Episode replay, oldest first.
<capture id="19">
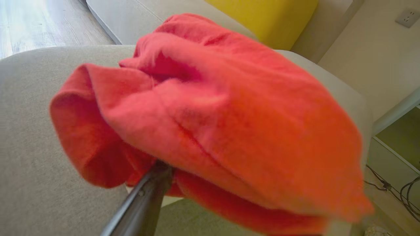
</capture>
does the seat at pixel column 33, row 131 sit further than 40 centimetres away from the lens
no
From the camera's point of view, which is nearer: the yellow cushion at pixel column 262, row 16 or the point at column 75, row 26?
the yellow cushion at pixel column 262, row 16
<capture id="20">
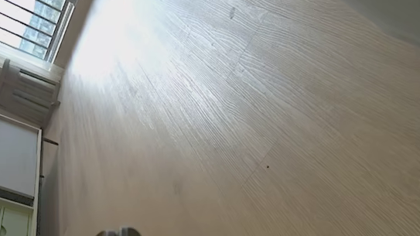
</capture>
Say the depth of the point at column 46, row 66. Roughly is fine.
about 348 centimetres
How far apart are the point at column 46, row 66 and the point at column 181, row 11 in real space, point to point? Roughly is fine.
about 244 centimetres
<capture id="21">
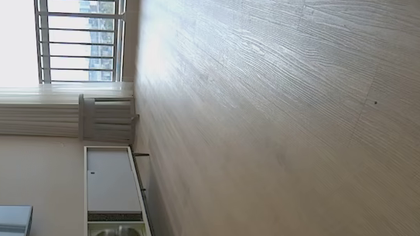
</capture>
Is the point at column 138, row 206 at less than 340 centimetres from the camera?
yes
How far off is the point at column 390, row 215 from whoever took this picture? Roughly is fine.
about 70 centimetres
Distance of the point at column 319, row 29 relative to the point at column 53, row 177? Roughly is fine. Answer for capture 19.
about 116 centimetres
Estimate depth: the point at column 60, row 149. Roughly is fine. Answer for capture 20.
about 260 centimetres
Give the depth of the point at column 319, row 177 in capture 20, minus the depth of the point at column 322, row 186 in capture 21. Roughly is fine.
-20 centimetres
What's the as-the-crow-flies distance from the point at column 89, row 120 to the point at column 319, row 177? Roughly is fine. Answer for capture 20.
about 170 centimetres
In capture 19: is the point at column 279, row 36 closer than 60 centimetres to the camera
no
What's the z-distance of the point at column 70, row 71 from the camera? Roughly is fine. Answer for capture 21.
about 375 centimetres
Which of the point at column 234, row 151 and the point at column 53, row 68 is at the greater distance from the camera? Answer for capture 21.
the point at column 53, row 68
